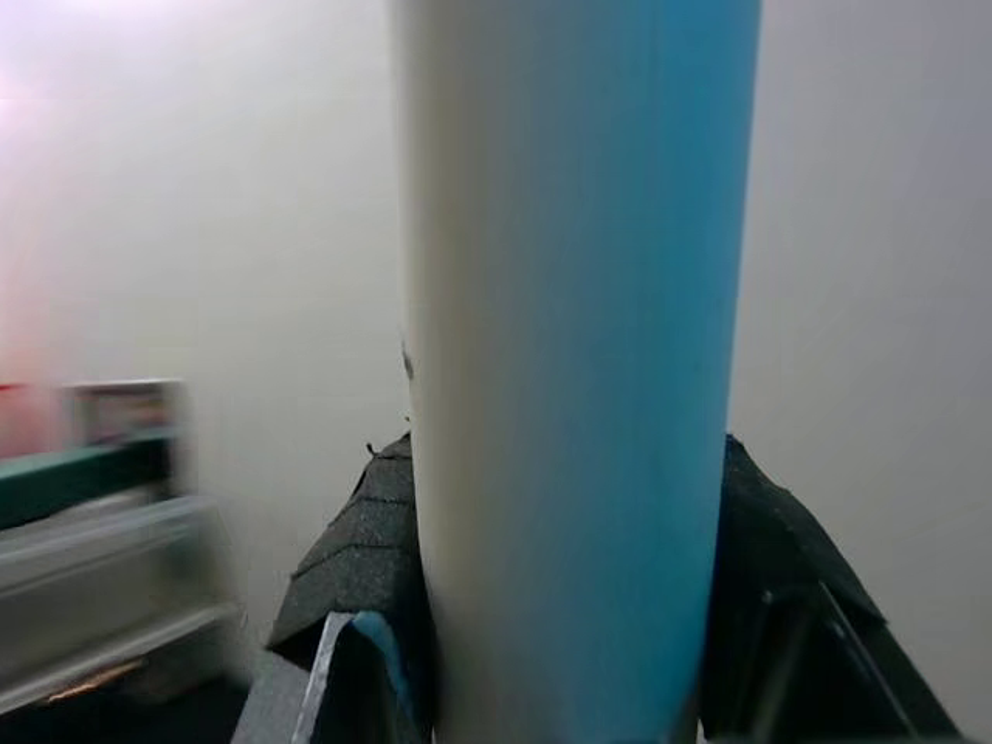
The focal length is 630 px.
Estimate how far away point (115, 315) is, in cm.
86.1
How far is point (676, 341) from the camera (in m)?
0.057
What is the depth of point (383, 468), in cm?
7.8
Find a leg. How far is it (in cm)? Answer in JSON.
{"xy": [574, 357], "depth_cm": 5.5}
